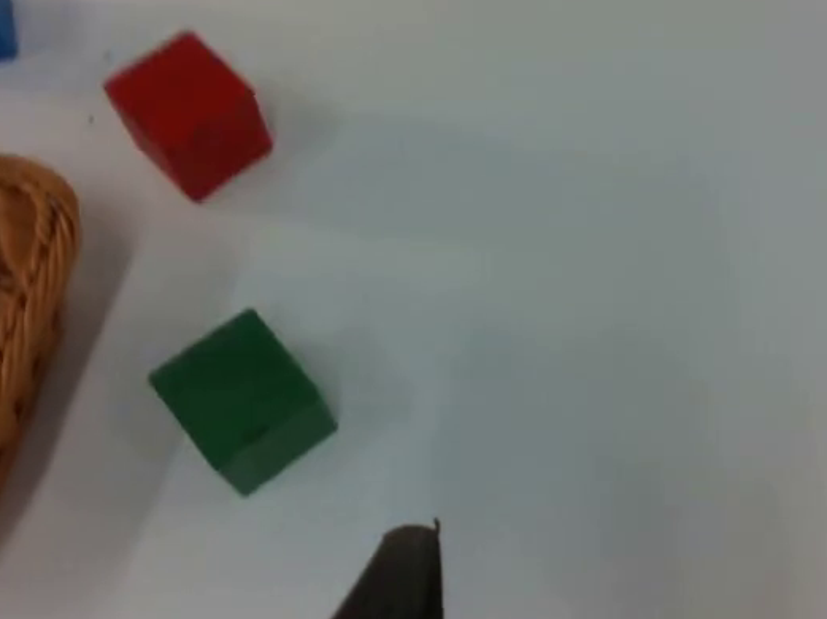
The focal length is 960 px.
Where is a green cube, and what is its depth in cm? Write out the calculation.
Location: (243, 400)
Edges: (200, 340), (291, 463)
Apparent span = √((291 − 200)² + (463 − 340)²) = 153 px
Real span ≈ 6.3 cm
Depth = focal length × real span / apparent span = 960 × 6.3 / 153 = 39.5 cm
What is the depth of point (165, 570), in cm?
39.0
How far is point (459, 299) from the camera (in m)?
0.44
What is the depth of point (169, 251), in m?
0.46
